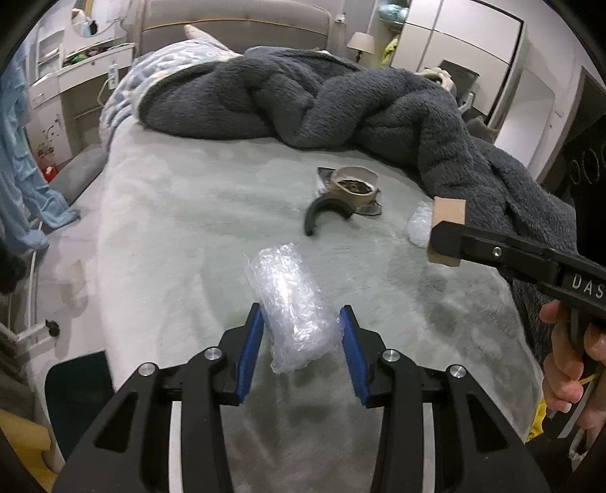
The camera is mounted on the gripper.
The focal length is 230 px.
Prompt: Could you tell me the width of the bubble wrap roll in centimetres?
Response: 3.0 centimeters

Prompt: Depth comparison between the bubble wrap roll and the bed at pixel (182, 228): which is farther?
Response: the bed

